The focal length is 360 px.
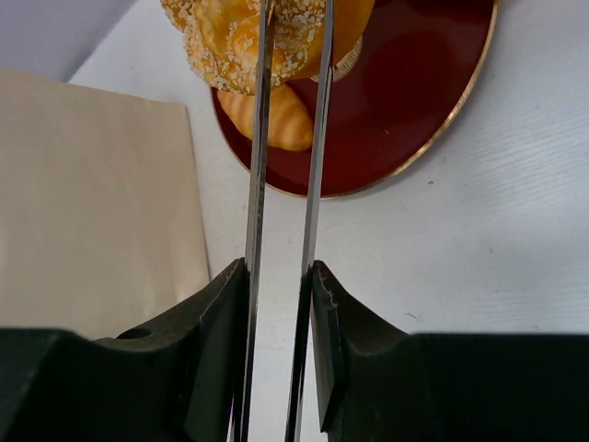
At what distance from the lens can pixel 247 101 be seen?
35.8cm

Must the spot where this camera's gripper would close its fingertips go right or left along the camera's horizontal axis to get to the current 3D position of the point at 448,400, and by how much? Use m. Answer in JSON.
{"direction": "right", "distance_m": 0.019}

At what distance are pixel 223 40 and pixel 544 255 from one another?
0.879 ft

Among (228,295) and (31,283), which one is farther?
(31,283)

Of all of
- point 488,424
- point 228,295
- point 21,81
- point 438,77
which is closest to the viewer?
point 488,424

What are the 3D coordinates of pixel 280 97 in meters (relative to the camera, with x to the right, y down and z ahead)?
(-0.014, -0.128, 0.357)

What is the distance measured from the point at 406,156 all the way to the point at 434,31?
10.3 cm

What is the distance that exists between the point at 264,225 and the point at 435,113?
0.220m

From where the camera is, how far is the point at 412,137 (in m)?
0.310

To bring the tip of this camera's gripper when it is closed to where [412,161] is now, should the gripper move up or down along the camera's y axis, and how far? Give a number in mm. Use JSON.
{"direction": "up", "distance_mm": 70}

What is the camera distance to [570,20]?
24.8 centimetres

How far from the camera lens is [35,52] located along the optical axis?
1.965 feet

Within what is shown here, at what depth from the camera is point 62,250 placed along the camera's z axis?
1.083 ft

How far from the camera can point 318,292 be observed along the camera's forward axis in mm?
107

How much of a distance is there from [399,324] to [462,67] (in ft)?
0.746

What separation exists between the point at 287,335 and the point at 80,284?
22.3 cm

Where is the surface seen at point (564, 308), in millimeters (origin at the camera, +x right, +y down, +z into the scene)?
(199, 60, 263)

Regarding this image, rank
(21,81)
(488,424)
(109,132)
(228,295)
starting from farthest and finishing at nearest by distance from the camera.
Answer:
(109,132) → (21,81) → (228,295) → (488,424)

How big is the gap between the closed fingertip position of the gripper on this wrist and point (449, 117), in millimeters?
205

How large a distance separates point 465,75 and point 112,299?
382 mm

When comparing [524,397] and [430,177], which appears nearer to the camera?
[524,397]

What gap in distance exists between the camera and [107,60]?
0.596 metres

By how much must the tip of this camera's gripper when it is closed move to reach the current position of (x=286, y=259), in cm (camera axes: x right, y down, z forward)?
(-0.3, 2.1, 26.2)

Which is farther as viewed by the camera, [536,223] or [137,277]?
[137,277]

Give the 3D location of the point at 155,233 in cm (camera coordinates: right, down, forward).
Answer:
(-15.9, 0.8, 40.8)

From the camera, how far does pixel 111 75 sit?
59.0 cm

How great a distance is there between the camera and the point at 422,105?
0.997 feet
